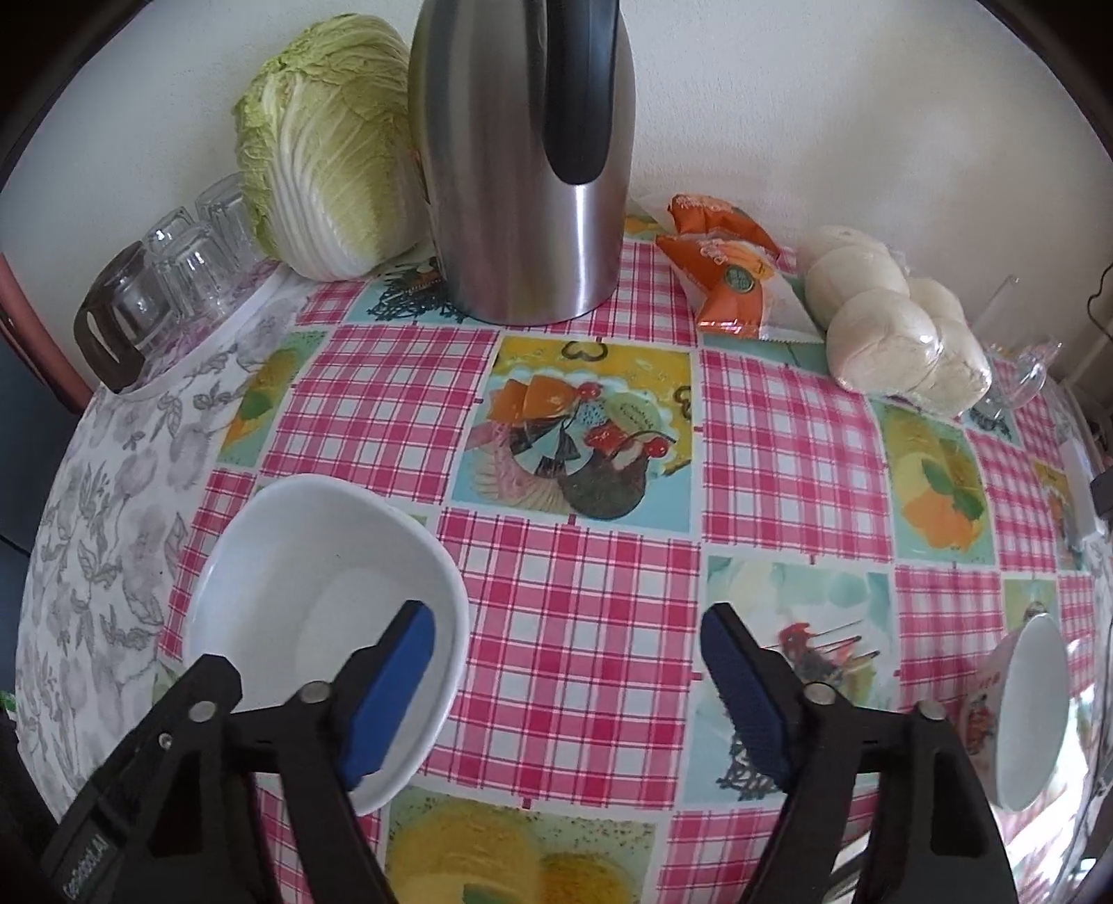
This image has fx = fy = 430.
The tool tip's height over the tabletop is five centimetres.
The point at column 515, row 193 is nine centimetres above the tabletop.
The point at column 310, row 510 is five centimetres above the tabletop.
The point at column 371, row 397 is zero centimetres above the tabletop.
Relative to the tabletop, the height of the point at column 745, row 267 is four centimetres.
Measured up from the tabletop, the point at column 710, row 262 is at four centimetres.
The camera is eighteen centimetres above the tabletop.
